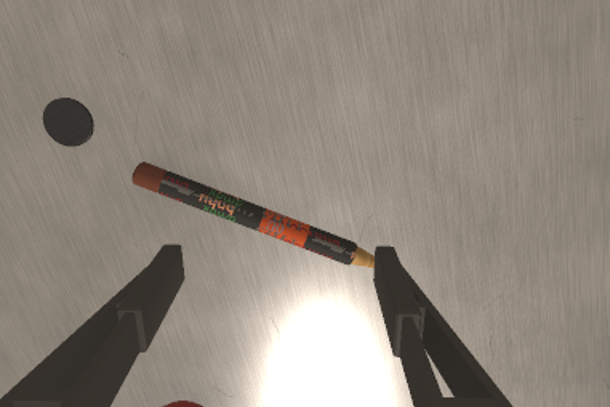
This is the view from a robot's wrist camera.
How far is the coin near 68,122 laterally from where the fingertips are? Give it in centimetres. For the coin near 68,122: 8.7 cm left.
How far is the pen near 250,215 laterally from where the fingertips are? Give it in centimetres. For the pen near 250,215: 1.4 cm left.
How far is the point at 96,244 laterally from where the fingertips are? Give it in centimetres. For the point at 96,244: 8.5 cm left.
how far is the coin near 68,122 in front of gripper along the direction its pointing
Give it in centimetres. 3.9 cm from the fingertips.
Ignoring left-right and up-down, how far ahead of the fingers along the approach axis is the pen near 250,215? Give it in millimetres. Around 31 mm forward.
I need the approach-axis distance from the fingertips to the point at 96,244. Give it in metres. 0.042 m forward.
